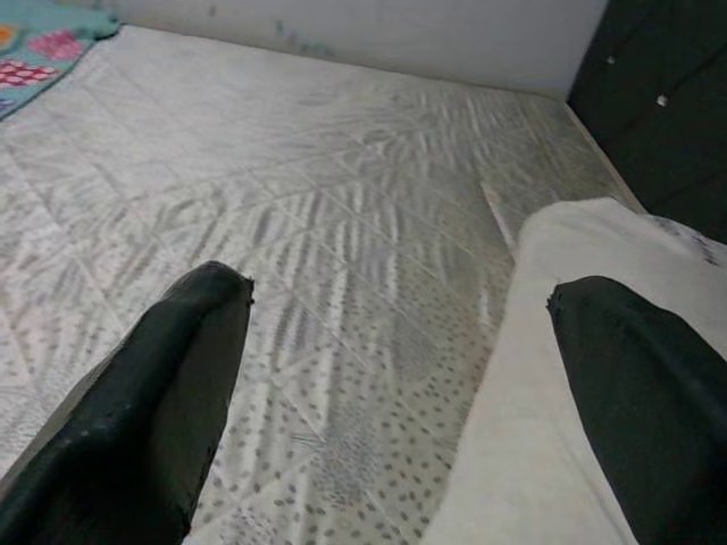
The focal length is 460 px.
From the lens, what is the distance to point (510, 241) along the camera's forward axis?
78.7 cm

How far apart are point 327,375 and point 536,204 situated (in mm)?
573

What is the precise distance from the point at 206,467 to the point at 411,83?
4.281 feet

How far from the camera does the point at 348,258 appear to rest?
2.245 ft

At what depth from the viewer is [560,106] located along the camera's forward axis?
1278mm

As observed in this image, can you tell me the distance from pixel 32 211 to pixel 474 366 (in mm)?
650

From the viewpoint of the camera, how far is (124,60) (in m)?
1.105

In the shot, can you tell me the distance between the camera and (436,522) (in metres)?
0.378

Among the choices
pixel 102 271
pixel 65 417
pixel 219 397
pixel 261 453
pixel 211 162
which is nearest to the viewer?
pixel 65 417

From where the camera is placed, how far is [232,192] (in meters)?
0.764

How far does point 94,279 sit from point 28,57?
2.517 ft

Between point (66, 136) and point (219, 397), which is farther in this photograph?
point (66, 136)

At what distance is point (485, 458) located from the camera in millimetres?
392

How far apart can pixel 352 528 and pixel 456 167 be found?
0.716 metres

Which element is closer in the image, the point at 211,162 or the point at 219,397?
the point at 219,397

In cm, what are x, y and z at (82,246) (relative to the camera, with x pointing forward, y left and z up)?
(62.6, 37.4, 3.1)

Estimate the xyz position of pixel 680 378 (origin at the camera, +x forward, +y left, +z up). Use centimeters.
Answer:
(6.7, -4.6, -1.6)

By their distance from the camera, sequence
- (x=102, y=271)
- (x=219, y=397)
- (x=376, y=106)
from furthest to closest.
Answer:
(x=376, y=106) → (x=102, y=271) → (x=219, y=397)

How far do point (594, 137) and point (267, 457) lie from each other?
1.085m

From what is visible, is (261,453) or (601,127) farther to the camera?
(601,127)

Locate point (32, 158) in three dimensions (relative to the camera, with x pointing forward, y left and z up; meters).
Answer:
(0.764, 0.537, 0.183)

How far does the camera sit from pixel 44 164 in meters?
0.758

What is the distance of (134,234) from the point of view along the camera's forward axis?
657 mm
